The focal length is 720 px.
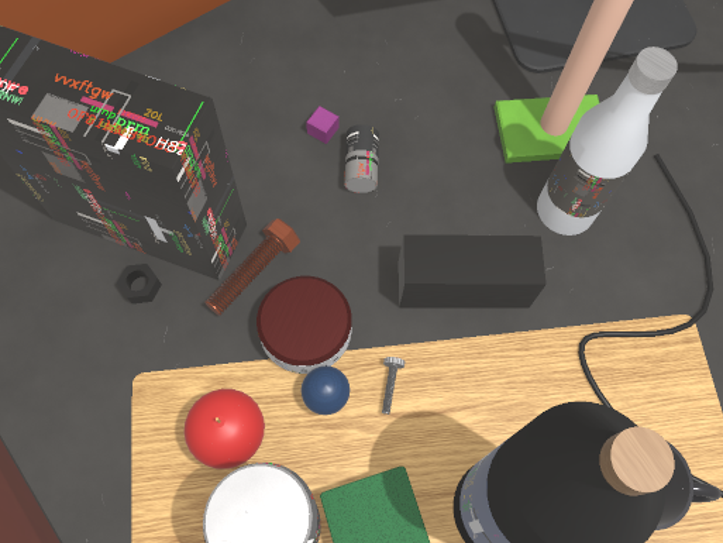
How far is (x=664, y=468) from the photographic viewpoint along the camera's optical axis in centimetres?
33.0

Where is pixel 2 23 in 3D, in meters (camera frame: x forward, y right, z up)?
(0.666, -0.326, 0.225)

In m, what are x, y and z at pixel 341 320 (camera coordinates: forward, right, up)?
(0.644, -0.017, -0.044)

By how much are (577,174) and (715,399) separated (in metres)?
0.250

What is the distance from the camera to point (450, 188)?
738 mm

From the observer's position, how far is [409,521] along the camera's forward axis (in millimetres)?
584

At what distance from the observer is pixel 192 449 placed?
1.933 ft

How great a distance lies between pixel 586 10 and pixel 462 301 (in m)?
0.395

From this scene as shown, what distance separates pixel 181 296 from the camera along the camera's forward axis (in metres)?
0.686

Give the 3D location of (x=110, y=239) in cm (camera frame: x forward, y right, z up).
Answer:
(69.9, -24.0, 3.1)

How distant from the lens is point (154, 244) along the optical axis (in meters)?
0.666

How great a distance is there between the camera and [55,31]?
0.709m

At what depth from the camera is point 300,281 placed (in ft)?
2.156

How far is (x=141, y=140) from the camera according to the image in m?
0.507
